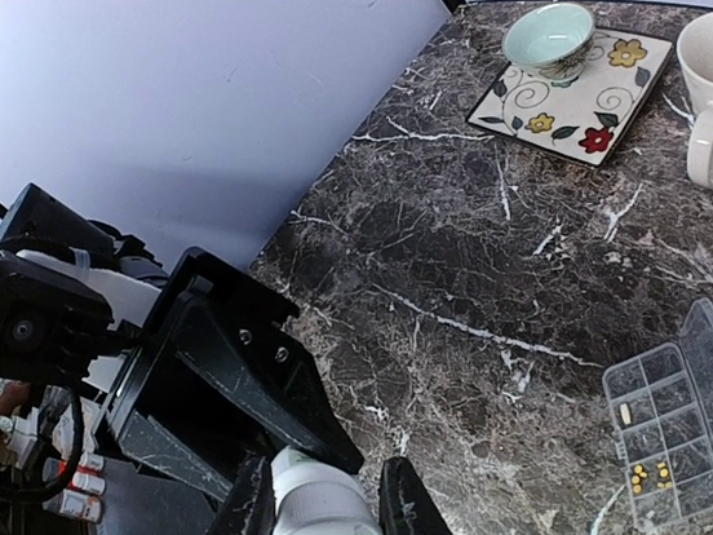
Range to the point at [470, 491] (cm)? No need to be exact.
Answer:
About 33 centimeters
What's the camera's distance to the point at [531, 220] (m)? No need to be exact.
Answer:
About 0.42 meters
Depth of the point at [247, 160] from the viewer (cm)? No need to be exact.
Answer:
About 70 centimeters
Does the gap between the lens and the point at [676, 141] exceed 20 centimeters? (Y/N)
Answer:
Y
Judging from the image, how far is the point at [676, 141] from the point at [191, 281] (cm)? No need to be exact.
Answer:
About 44 centimeters
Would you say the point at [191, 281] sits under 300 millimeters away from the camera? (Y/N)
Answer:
Y
